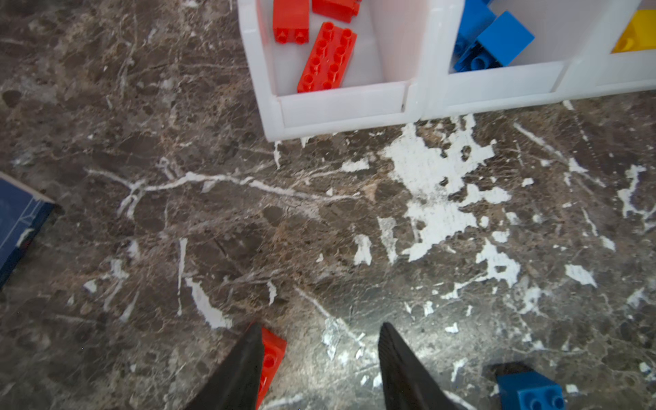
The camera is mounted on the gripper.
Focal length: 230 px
the red oblong lego at pixel (x=324, y=71) depth along approach from fingertips: 15.6 cm
delta to the blue brick at pixel (x=527, y=392) (gripper frame): right 14.7 cm, down 9.4 cm and forward 2.6 cm
the red oblong lego at pixel (x=324, y=71) L-R distance from jaws: right 0.7 cm
